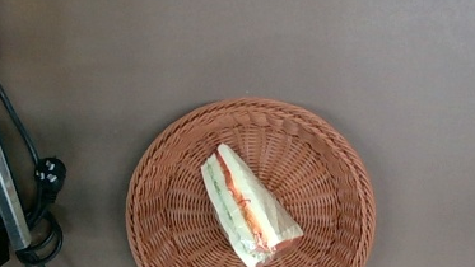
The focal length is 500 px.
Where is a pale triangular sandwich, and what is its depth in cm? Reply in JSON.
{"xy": [250, 207], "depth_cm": 53.4}
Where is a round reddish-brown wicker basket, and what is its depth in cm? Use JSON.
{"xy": [184, 266], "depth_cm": 63.4}
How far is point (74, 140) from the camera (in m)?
0.619
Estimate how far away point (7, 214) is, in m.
0.533
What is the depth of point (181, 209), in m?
0.626
